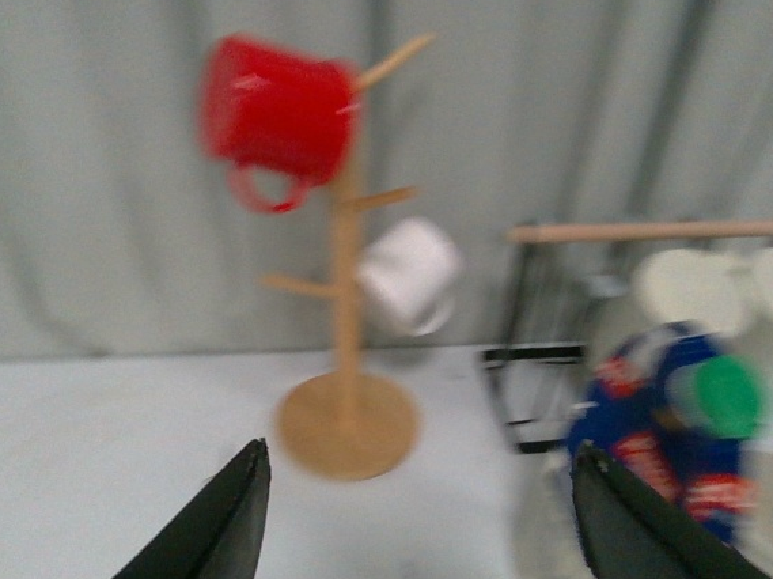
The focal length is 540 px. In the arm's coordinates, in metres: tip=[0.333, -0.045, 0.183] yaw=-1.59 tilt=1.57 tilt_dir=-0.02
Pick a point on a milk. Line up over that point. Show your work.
Milk: at (716, 454)
Where the gripper would land: below the image
Offset right in the image ≈ 0.140 m
Offset up in the image ≈ 0.089 m
Image right, in the arm's axes = (cos(yaw), sin(yaw)) = (cos(-1.59), sin(-1.59)) = (-0.019, -1.000)
Image up, in the arm's axes = (-sin(yaw), cos(yaw)) = (1.000, -0.019)
Move = offset right × image right + offset up × image up = 0.140 × (-0.019, -1.000) + 0.089 × (1.000, -0.019) = (0.086, -0.142) m
Target = tip + move = (0.333, -0.045) + (0.086, -0.142) = (0.419, -0.187) m
Length of the move = √(0.086² + (-0.142)²) = 0.166 m
Lined up already (within 0.02 m)? 0.166 ≥ 0.02, so no
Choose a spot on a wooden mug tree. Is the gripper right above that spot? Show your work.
Wooden mug tree: at (348, 377)
Where the gripper would land: below the image
Offset right in the image ≈ -0.013 m
Offset up in the image ≈ 0.286 m
Image right, in the arm's axes = (cos(yaw), sin(yaw)) = (cos(-1.59), sin(-1.59)) = (-0.019, -1.000)
Image up, in the arm's axes = (-sin(yaw), cos(yaw)) = (1.000, -0.019)
Move = offset right × image right + offset up × image up = -0.013 × (-0.019, -1.000) + 0.286 × (1.000, -0.019) = (0.286, 0.008) m
Target = tip + move = (0.333, -0.045) + (0.286, 0.008) = (0.619, -0.037) m
Length of the move = √(0.286² + 0.008²) = 0.286 m
Lined up (within 0.02 m)? 0.286 ≥ 0.02, so no
